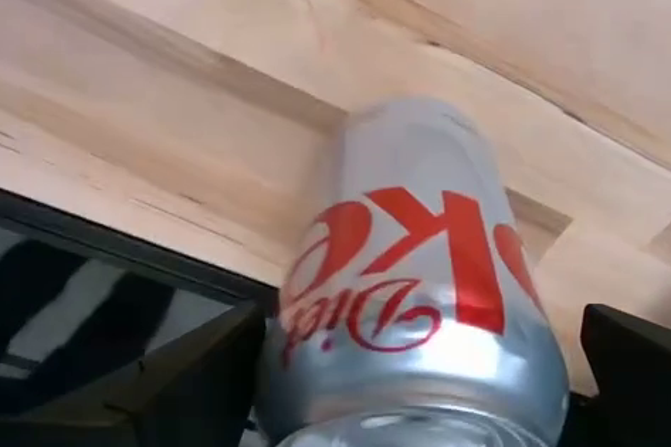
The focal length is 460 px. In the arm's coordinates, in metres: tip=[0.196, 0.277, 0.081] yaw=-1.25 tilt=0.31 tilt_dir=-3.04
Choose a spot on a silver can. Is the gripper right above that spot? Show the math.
Silver can: pixel (412, 339)
Spot straight below the gripper: (437, 320)
Offset right in the picture: about -0.006 m
Offset up in the picture: about 0.021 m (measured parallel to the ground, though from here the point appears below the landing spot)
Picture right, in the arm's axes = (cos(yaw), sin(yaw)) = (cos(-1.25), sin(-1.25)) = (0.315, -0.949)
Picture up, in the arm's axes = (-sin(yaw), cos(yaw)) = (0.949, 0.315)
Move = offset right * picture right + offset up * picture up = -0.006 * (0.315, -0.949) + 0.021 * (0.949, 0.315) = (0.018, 0.012) m
Target = tip + move = (0.196, 0.277) + (0.018, 0.012) = (0.214, 0.289) m
Length of the move = sqrt(0.018^2 + 0.012^2) = 0.022 m
Lined up (within 0.02 m)? 0.022 >= 0.02, so no
